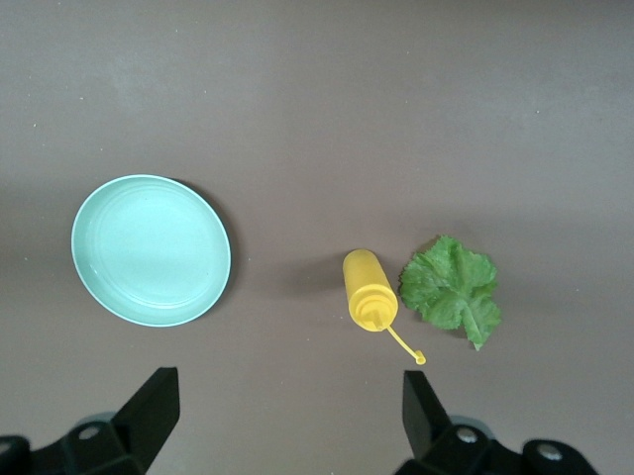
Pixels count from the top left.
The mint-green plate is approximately 196 mm in width.
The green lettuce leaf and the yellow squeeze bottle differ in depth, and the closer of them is the yellow squeeze bottle.
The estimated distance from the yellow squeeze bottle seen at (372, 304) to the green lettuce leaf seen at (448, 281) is 183 mm.
